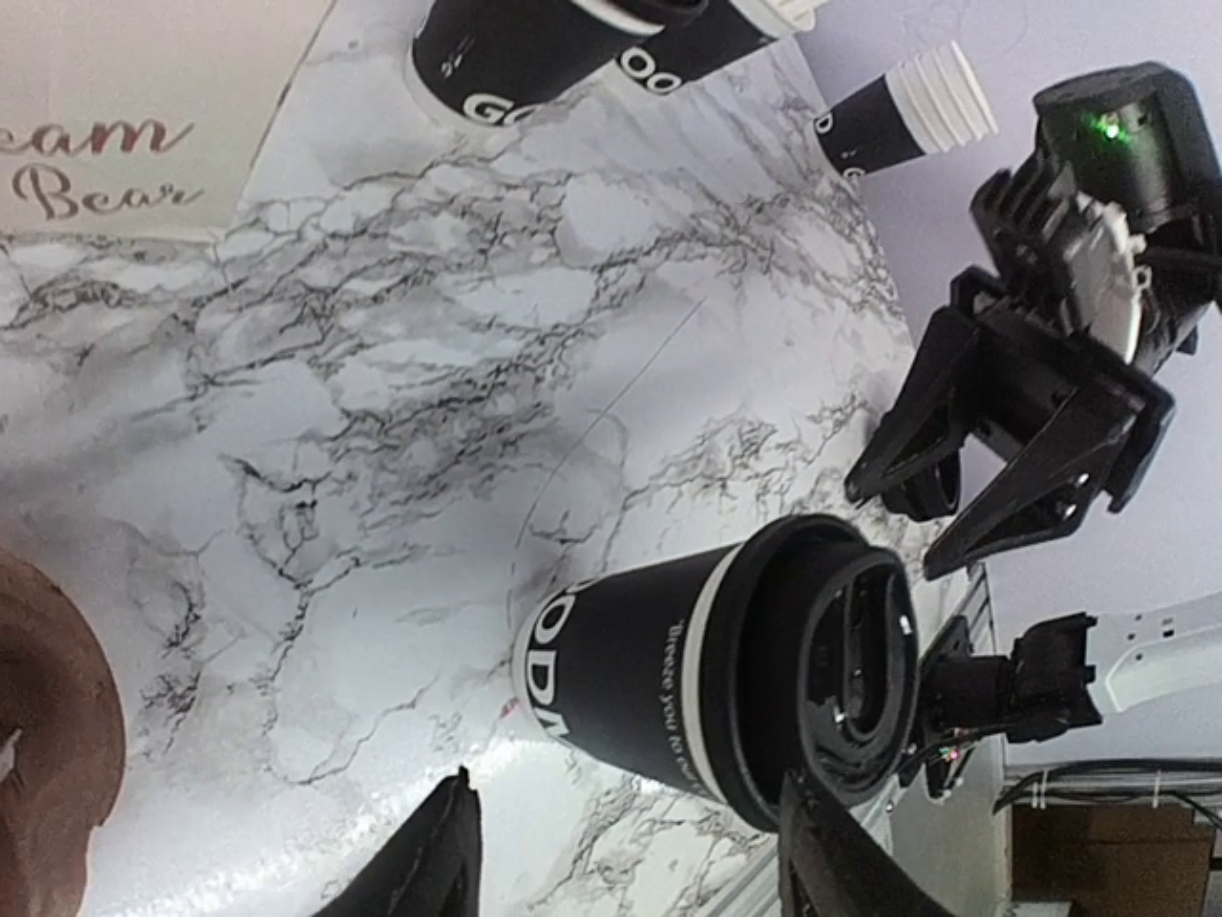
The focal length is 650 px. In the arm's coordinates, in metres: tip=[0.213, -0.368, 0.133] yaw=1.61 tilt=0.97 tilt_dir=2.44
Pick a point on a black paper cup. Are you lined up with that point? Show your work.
Black paper cup: at (711, 673)
Going straight down, the gripper lands at: (350, 710)
Error right in the picture: about 0.046 m
Error up in the picture: about 0.017 m
Picture right, in the arm's axes = (cos(yaw), sin(yaw)) = (cos(1.61), sin(1.61)) = (-0.039, 0.999)
Picture up, in the arm's axes = (-sin(yaw), cos(yaw)) = (-0.999, -0.039)
Move = error right * picture right + error up * picture up = 0.046 * (-0.039, 0.999) + 0.017 * (-0.999, -0.039) = (-0.019, 0.045) m
New position = tip + move = (0.213, -0.368) + (-0.019, 0.045) = (0.194, -0.323) m
Length of the move = sqrt((-0.019)^2 + 0.045^2) = 0.049 m
Lined up (within 0.02 m)? 0.049 >= 0.02, so no
